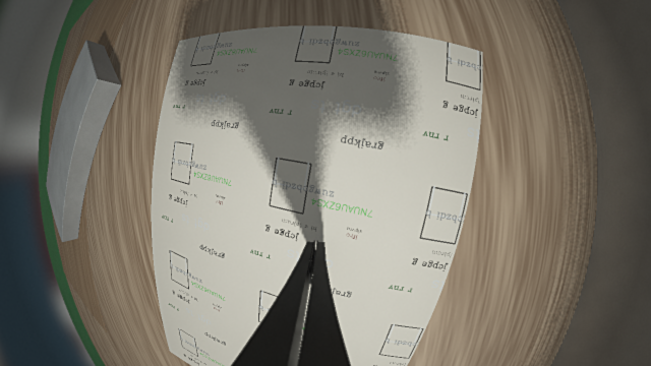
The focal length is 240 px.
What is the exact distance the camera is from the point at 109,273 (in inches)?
7.26

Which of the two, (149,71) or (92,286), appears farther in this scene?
(92,286)

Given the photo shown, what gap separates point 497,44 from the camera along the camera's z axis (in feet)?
0.310

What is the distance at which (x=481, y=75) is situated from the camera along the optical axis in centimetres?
9.9

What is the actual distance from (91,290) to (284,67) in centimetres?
42.1

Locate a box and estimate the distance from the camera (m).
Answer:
(79,135), 0.143 m

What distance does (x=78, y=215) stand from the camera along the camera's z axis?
190 millimetres

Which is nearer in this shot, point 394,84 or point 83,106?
point 394,84

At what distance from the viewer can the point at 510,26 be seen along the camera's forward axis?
0.297ft

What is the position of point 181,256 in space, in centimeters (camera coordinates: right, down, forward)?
(-10.7, 5.5, 14.8)

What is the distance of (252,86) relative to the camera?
12.6 cm

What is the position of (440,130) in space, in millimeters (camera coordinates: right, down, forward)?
(57, -26, 107)

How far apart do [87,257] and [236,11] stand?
0.357 metres

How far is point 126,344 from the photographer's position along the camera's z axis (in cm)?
19.9

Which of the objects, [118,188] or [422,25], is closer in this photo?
[422,25]

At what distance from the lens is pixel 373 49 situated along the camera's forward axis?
0.111 metres

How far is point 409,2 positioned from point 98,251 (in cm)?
38.8

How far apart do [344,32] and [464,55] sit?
0.068 m
